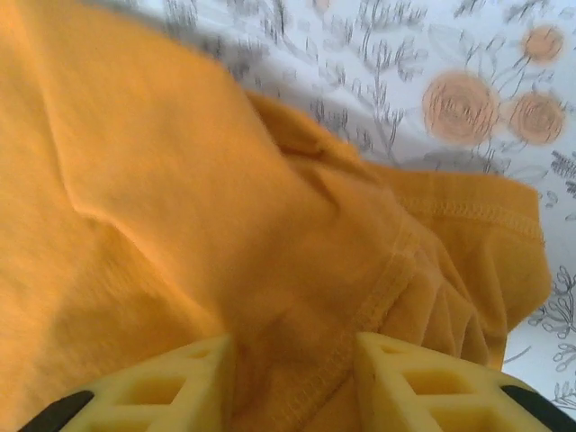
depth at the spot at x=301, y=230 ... 111 mm
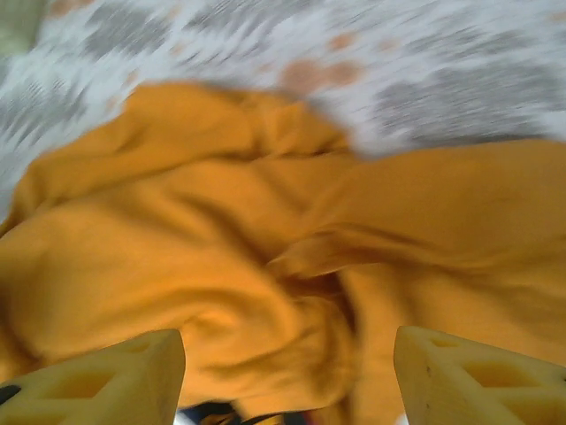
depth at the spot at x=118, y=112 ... 377 mm
